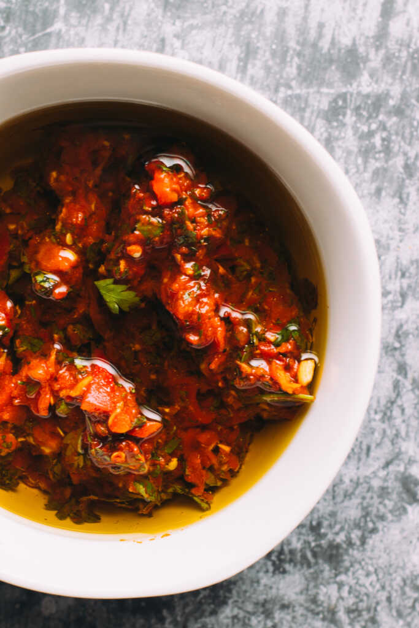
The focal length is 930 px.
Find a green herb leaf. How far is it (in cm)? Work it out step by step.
Pixel: (279, 398)
Edge pixels: (242, 398), (314, 397)
Apparent size = √((314 - 242)² + (398 - 397)²) = 72 px
Physical size ≈ 1.6 cm
Depth = focal length · physical size / apparent size = 930 · 1.6 / 72 = 20.7 cm
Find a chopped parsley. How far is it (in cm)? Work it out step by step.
Pixel: (116, 295)
Edge pixels: (95, 281), (134, 306)
Apparent size = √((134 - 95)² + (306 - 281)²) = 46 px
Physical size ≈ 1.0 cm
Depth = focal length · physical size / apparent size = 930 · 1.0 / 46 = 20.2 cm
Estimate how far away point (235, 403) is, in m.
0.211
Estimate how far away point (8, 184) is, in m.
0.218
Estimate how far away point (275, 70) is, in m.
0.239
